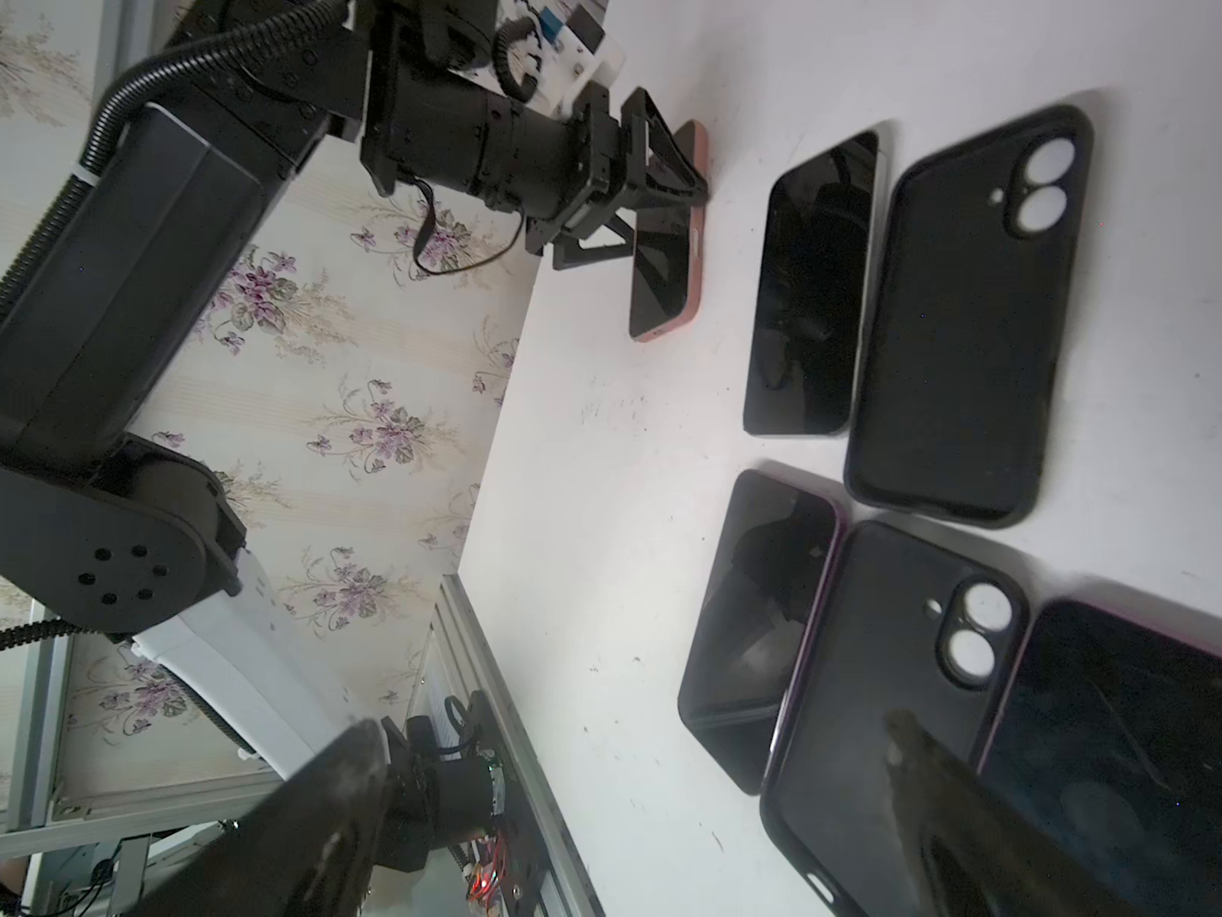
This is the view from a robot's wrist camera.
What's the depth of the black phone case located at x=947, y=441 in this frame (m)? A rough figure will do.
0.21 meters
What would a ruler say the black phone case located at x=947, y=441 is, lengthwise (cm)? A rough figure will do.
15 centimeters
